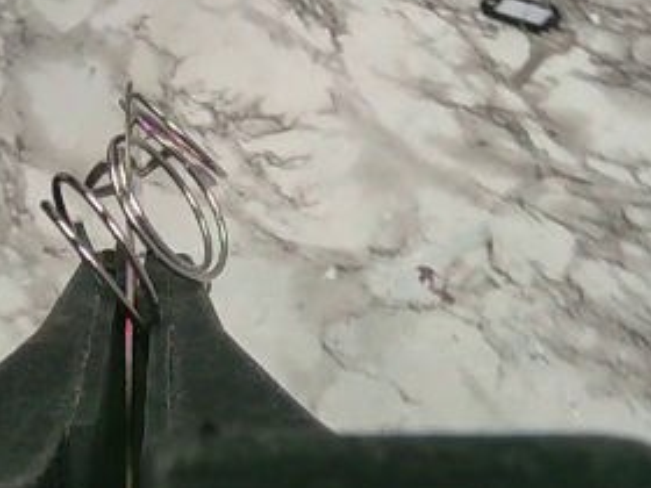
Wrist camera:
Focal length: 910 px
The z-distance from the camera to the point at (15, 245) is 49.7 centimeters.
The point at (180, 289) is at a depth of 12.1 centimeters.
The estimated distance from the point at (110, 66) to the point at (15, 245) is 13.9 centimeters.
